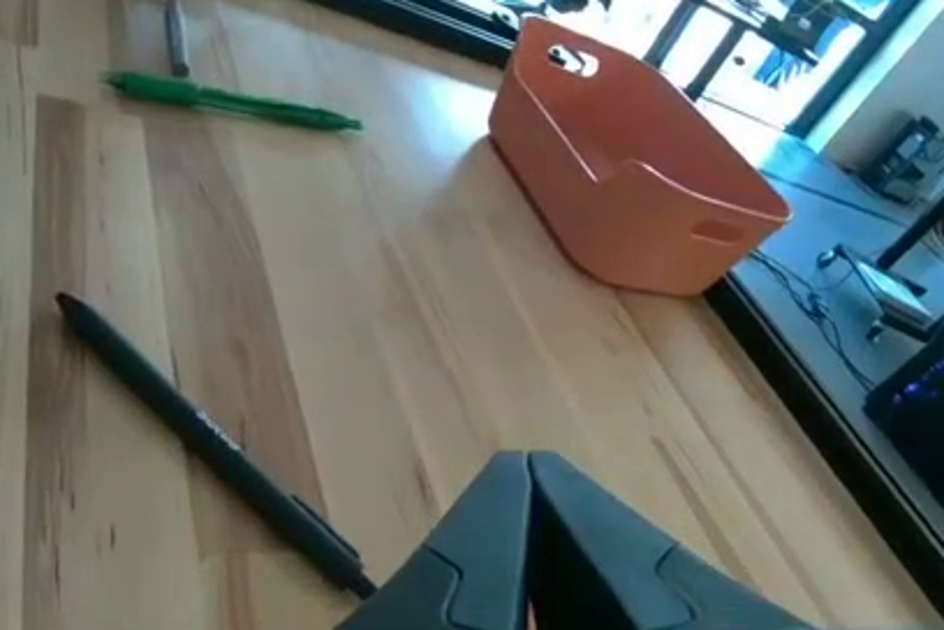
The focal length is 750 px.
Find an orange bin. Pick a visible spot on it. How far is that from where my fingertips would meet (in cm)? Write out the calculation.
Where the fingertips would meet: pixel (535, 483), depth: about 10.9 cm
Orange bin: pixel (658, 204), depth: about 40.9 cm
Ahead = object depth - fingertip depth = 40.9 - 10.9 = 30.0 cm
Right of the fingertips: about 9.6 cm
Down from the fingertips: about -10.0 cm
Total distance = sqrt(ahead^2 + right^2 + down^2) = sqrt(30.0^2 + 9.6^2 + (-10.0)^2) = 33.0 cm
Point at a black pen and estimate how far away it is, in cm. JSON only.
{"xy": [306, 533], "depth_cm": 22.8}
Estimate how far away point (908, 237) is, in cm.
365.5
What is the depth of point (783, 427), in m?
0.439
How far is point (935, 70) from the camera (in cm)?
480.4
